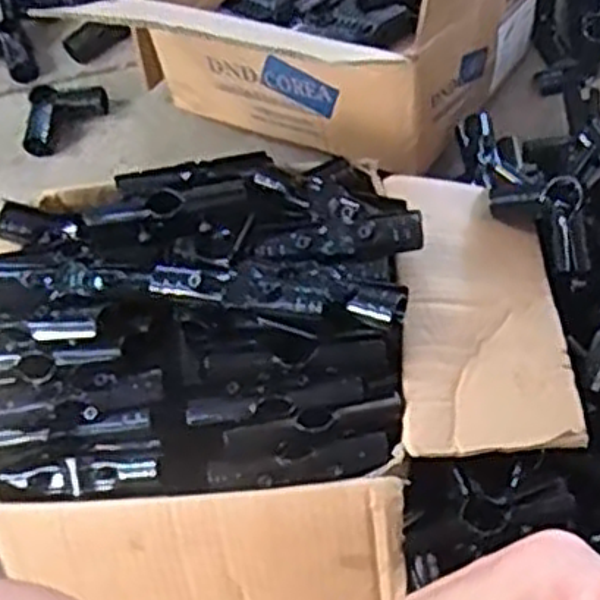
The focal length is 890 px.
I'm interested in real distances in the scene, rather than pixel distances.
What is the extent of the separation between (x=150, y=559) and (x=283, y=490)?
11.5 cm

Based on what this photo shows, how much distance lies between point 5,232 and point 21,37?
1.434 feet

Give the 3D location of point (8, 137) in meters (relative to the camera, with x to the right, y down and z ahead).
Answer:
(-0.316, -0.177, 1.041)

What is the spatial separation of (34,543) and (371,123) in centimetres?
48.0

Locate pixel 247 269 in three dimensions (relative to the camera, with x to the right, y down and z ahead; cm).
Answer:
(-3.8, -2.2, 67.4)

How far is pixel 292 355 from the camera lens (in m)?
0.653

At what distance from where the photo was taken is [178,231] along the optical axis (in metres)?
0.736

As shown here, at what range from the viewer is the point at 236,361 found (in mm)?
665

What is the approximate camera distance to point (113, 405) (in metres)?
0.665

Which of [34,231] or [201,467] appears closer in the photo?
[201,467]

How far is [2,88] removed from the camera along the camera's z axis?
110.6 cm

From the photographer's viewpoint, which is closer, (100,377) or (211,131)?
(100,377)

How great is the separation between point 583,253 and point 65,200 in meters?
0.454

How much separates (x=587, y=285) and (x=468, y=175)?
17.9cm

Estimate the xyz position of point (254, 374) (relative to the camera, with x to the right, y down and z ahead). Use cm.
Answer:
(-3.2, 5.5, 66.1)

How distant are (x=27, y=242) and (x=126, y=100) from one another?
314 millimetres

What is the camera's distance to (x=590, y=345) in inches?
28.06

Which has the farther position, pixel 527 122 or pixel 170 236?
pixel 527 122

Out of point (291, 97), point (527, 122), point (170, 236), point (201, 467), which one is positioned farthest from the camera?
point (527, 122)

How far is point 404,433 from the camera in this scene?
0.652 meters

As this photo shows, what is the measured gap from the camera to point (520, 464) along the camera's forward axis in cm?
67.2

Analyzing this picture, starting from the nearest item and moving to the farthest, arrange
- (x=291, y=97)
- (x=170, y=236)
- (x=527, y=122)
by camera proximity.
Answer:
(x=170, y=236) → (x=291, y=97) → (x=527, y=122)

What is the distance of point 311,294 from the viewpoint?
65.3cm
